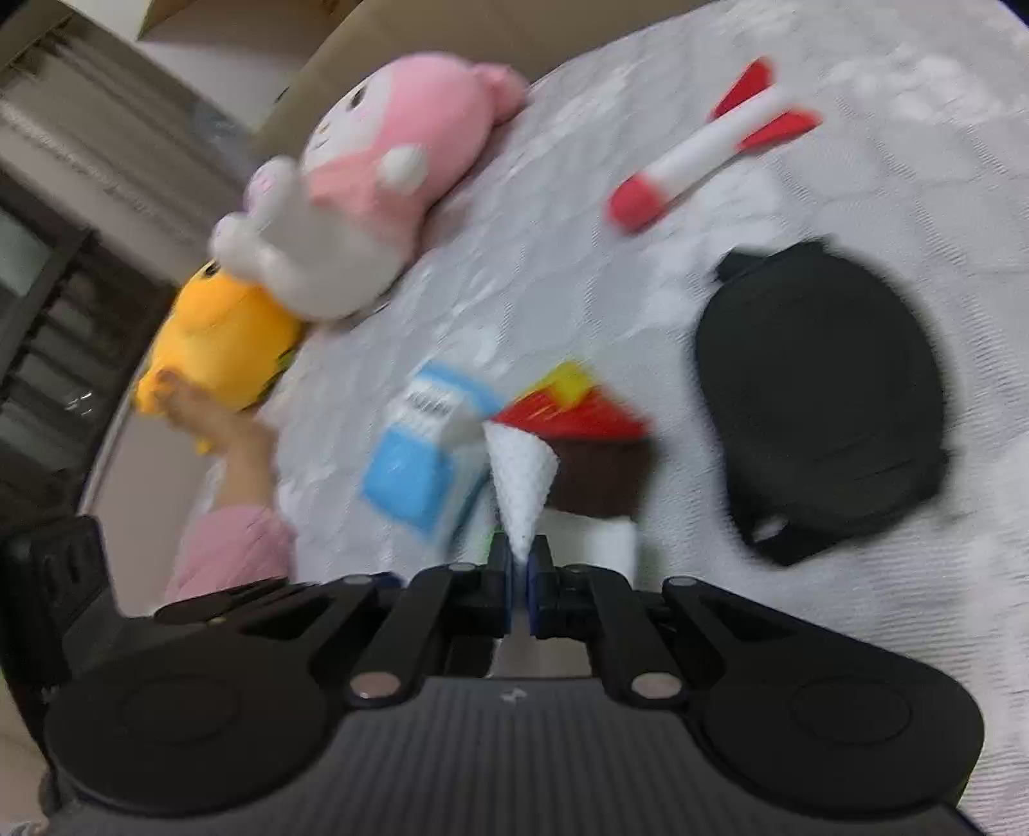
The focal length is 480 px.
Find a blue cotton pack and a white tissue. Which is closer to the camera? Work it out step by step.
Blue cotton pack: at (426, 471), depth ≈ 26.6 cm
White tissue: at (523, 462), depth ≈ 14.5 cm
Depths: 14.5 < 26.6
Answer: white tissue
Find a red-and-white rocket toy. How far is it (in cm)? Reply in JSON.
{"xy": [755, 114], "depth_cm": 24.3}
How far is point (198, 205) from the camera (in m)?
1.36
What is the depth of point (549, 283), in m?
0.34
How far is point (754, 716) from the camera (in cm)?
4.6
